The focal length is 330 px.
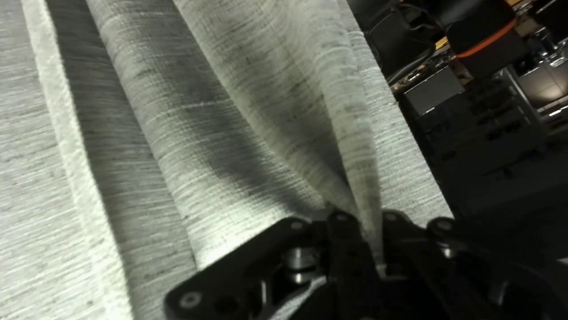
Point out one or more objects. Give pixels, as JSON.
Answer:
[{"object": "curtain", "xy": [147, 133]}]

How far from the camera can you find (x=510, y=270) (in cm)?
9.9

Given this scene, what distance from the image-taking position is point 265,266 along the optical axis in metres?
0.101

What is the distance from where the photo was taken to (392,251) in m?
0.108

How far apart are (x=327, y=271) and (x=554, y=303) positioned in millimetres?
67

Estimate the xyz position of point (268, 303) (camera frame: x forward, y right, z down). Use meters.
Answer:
(0.106, -0.006, 0.047)

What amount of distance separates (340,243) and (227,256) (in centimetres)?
3.6

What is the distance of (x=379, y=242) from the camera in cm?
11.9

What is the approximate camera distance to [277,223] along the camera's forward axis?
12.2 centimetres

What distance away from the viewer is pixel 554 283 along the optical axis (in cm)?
9.1

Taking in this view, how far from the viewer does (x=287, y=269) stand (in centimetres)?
12.2

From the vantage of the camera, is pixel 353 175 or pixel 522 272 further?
pixel 353 175

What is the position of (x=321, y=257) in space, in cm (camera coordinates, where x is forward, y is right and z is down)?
(12.4, 1.4, 3.7)

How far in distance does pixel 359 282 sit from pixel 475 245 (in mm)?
49

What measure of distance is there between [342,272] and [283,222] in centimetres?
3.7

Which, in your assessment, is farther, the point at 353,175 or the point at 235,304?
the point at 353,175

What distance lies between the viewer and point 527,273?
0.314 ft
